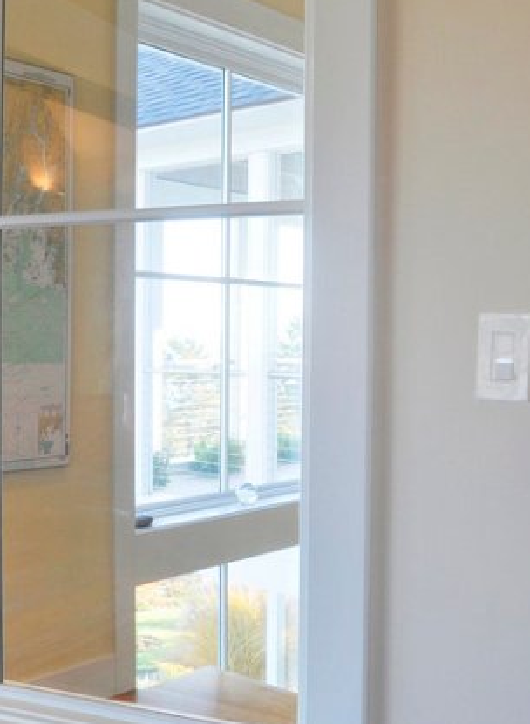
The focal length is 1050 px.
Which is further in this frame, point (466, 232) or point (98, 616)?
point (98, 616)

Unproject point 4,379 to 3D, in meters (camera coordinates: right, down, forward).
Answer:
(-0.48, 0.03, 1.92)

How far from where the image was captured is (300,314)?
5.41 feet

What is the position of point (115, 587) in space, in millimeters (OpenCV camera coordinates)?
(-266, 402, 1882)

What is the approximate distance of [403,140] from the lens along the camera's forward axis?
1.52 m

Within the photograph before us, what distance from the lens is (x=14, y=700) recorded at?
1900 mm

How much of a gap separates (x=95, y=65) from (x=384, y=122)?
589mm

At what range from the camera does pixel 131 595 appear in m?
1.87

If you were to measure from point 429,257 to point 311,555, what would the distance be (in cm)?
48

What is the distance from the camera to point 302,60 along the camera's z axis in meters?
1.63

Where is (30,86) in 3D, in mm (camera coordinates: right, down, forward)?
(-420, -495, 1890)

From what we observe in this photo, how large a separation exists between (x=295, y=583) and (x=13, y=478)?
23.4 inches

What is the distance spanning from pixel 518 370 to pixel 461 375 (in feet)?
0.28

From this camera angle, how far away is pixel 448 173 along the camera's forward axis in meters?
1.49

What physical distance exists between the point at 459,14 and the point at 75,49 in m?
0.72

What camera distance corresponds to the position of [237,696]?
68.9 inches

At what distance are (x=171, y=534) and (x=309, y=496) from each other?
0.38 metres

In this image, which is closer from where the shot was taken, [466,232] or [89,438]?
[466,232]

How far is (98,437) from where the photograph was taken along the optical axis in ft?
6.12

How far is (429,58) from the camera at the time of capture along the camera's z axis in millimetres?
1500
